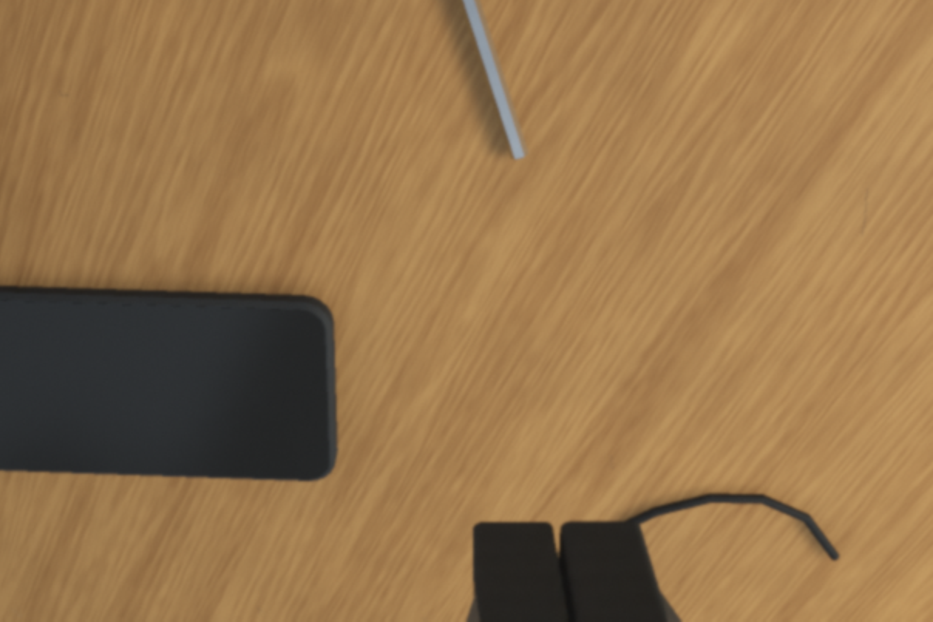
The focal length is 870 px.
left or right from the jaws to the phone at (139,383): left
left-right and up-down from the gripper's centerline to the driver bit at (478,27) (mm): left by 4, up by 32
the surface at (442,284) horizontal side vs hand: left
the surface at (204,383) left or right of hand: left
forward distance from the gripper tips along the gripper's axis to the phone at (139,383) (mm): 167
